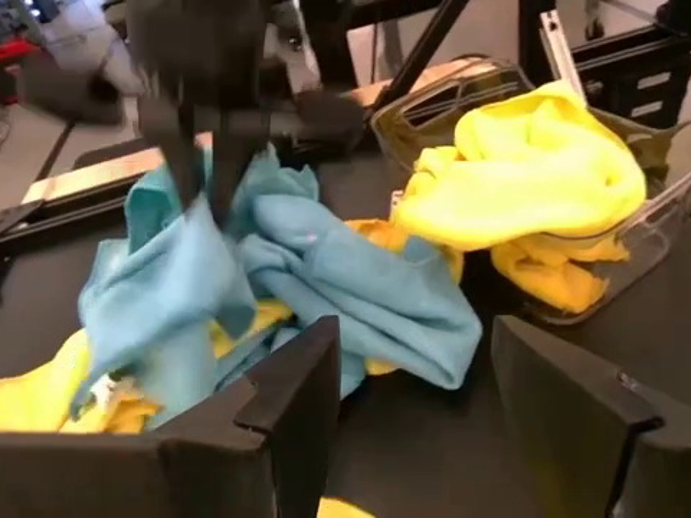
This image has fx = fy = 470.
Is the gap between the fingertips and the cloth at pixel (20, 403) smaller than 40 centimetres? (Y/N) Y
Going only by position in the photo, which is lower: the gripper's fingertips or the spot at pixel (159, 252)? the gripper's fingertips
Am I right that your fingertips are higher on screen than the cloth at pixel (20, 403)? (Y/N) Y
